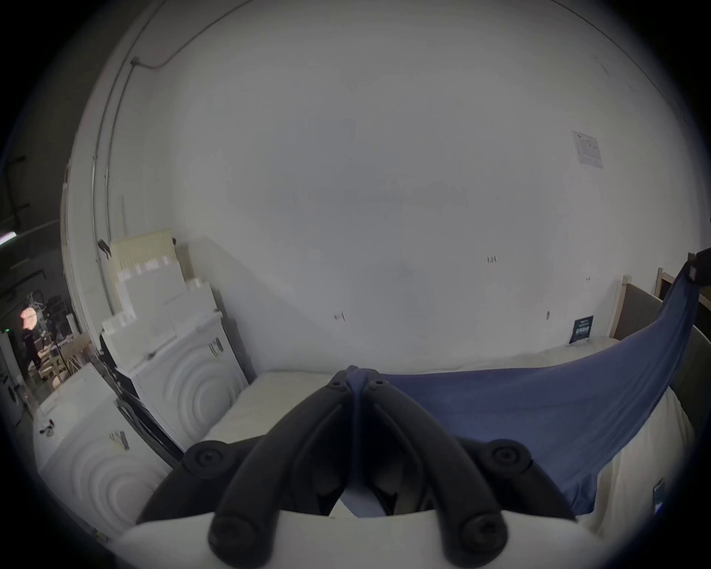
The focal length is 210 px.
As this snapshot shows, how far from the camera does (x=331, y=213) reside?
77.7 cm

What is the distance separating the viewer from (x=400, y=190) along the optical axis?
0.703 metres

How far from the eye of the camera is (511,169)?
0.581 m

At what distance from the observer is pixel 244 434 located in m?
0.571

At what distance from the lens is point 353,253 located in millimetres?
809

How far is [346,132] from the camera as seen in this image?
66.6 cm

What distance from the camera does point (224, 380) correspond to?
852 mm

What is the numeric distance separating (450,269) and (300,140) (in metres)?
0.787

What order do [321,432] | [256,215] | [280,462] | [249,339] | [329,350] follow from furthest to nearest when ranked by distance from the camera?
1. [249,339]
2. [329,350]
3. [256,215]
4. [321,432]
5. [280,462]

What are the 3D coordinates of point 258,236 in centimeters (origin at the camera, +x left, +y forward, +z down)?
(43.6, 86.8, -21.8)

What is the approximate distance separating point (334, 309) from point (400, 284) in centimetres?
29.7

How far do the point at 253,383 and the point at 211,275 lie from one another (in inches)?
24.75

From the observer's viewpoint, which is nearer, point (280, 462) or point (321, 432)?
point (280, 462)

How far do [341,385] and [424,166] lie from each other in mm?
781

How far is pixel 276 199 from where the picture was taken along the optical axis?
2.624 feet

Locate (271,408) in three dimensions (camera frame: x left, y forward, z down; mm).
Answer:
(335, 706, 490)

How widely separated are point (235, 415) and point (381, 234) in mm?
933

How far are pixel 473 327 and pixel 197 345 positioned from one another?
1204mm

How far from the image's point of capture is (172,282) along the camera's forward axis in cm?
68.6

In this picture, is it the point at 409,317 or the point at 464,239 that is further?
the point at 409,317

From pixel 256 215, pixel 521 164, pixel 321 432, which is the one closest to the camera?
pixel 321 432

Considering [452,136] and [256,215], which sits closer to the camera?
[452,136]

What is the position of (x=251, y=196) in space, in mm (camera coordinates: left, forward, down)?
(465, 816, -398)
